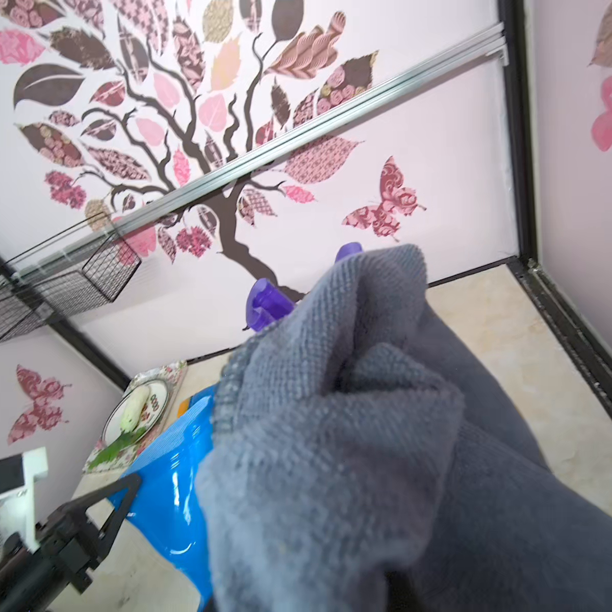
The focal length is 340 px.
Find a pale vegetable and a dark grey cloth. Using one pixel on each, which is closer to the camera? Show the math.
Pale vegetable: at (138, 396), depth ≈ 97.8 cm
Dark grey cloth: at (325, 440), depth ≈ 6.3 cm
Depths: 6.3 < 97.8
Closer to the camera: dark grey cloth
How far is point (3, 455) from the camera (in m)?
0.795
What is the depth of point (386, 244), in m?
0.834
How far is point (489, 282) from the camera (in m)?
0.762
